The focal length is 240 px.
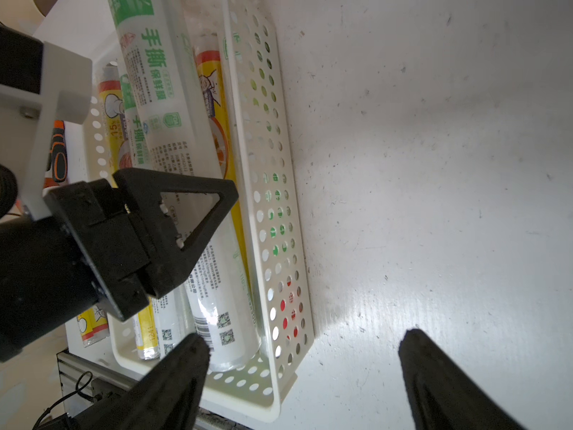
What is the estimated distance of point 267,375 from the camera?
0.221 metres

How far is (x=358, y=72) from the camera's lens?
20.8 centimetres

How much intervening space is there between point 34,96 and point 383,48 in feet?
0.770

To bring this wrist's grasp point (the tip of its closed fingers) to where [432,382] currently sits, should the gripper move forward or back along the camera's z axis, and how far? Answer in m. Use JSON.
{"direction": "back", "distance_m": 0.022}

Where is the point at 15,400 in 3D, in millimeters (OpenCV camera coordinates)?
(-679, 433, 636)

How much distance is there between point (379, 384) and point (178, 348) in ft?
0.699

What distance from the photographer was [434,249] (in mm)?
191

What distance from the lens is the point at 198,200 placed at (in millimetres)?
173

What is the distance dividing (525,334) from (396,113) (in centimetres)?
18.1

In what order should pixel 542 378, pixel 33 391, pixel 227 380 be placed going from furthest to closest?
pixel 33 391, pixel 227 380, pixel 542 378

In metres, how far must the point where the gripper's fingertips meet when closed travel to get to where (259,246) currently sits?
0.092

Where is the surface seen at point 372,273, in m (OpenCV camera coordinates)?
(0.080, 0.049, 0.218)

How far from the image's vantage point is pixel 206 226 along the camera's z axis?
16.7 centimetres

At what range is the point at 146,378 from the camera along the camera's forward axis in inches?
3.01

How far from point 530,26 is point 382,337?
0.797 ft

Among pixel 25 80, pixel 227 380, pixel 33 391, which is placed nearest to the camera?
pixel 25 80

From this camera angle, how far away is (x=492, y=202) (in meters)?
0.170

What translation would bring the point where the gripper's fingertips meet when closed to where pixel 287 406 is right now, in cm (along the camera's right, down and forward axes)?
(-0.3, 15.9, 18.8)

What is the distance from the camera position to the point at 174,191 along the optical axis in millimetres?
155

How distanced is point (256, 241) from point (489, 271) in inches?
6.90

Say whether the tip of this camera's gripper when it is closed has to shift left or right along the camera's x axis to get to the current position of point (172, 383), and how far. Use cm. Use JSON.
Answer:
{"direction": "left", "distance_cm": 4.1}

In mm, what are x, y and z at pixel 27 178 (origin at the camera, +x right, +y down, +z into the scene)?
(-131, -17, 127)

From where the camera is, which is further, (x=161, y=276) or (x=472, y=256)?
(x=472, y=256)

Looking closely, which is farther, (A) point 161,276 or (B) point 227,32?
(B) point 227,32

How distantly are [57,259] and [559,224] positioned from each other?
0.300 m

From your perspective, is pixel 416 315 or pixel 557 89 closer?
pixel 557 89

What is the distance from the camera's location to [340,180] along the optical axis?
0.225 metres
